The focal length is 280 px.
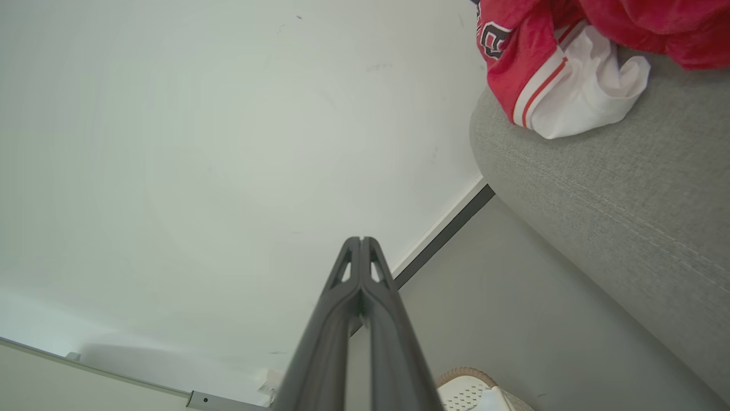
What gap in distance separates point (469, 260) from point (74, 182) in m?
0.928

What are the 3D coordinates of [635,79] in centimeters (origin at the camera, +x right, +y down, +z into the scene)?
(17.4, -9.5, 16.5)

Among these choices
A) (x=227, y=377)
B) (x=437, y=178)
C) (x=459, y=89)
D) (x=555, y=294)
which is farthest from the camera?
(x=227, y=377)

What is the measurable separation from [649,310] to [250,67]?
2.094ft

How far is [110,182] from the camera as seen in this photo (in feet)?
1.951

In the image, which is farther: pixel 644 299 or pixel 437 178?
pixel 437 178

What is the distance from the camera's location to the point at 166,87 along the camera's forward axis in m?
0.513

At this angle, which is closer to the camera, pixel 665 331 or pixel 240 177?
pixel 665 331

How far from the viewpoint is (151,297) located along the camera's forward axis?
2.558 feet

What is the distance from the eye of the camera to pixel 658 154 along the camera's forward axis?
156mm

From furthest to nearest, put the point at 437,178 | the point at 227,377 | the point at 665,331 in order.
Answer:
the point at 227,377, the point at 437,178, the point at 665,331

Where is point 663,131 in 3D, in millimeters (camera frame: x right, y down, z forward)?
(182, -58, 156)

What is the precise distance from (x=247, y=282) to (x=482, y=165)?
2.246 feet

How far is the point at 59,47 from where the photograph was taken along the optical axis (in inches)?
17.88

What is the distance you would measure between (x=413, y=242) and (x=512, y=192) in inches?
18.48

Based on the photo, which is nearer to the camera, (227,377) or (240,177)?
(240,177)

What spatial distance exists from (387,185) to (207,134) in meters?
0.403

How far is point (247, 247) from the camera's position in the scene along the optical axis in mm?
723

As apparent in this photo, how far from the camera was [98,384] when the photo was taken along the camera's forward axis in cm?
70.5

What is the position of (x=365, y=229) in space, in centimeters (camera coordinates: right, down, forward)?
(0.8, 0.5, 73.0)

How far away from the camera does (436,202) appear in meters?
0.712

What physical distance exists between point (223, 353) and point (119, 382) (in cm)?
28.3

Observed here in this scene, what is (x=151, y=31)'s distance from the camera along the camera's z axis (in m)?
0.464
